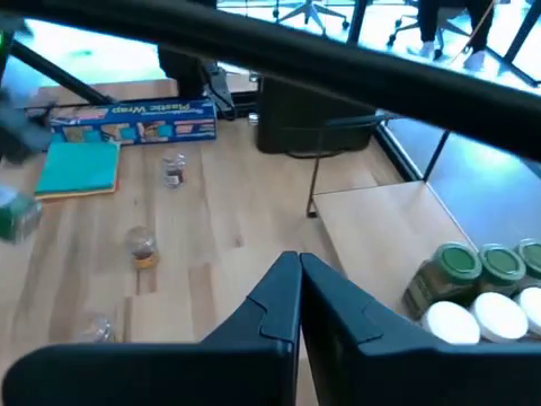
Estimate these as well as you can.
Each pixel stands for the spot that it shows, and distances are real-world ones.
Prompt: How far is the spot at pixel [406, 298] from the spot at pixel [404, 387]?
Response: 43.6 cm

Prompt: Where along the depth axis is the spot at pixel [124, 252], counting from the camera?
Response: 53.6 cm

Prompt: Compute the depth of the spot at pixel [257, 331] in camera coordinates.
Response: 6.1 cm

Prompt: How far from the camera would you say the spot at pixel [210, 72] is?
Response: 82.5 cm

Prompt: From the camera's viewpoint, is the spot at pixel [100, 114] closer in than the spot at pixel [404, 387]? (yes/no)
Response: No

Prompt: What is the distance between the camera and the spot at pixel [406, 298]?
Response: 44.2 cm

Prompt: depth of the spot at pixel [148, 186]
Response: 63.2 cm

